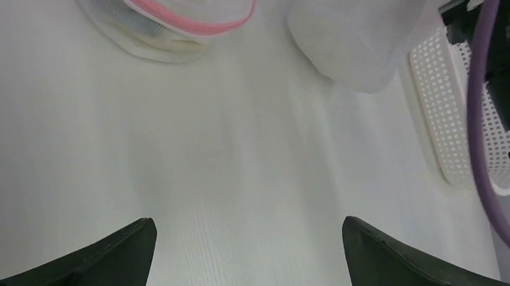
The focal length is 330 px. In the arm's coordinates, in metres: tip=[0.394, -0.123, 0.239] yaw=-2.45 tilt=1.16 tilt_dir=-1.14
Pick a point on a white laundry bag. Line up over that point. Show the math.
White laundry bag: pixel (352, 28)
Spot straight below the gripper: (139, 243)
Offset right in the picture ≈ 0.190 m
Offset up in the picture ≈ 0.239 m
Picture right, in the arm's axes = (cos(yaw), sin(yaw)) = (cos(-2.45), sin(-2.45)) = (-0.770, -0.638)
Picture up, in the arm's axes = (-sin(yaw), cos(yaw)) = (0.638, -0.770)
Move = offset right · picture right + offset up · picture up = 0.190 · (-0.770, -0.638) + 0.239 · (0.638, -0.770) = (0.006, -0.305) m
New position = tip + move = (0.394, -0.123) + (0.006, -0.305) = (0.400, -0.428) m
Distance to move = √(0.006² + (-0.305)²) = 0.305 m
Lined up before moving (within 0.02 m)? 0.305 ≥ 0.02, so no
